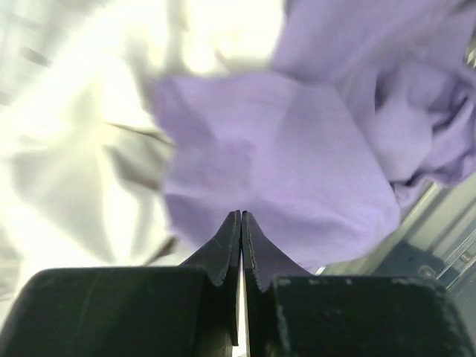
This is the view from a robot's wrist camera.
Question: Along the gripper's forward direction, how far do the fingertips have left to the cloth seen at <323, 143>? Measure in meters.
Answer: 0.048

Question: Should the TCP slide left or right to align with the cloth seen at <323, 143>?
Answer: right

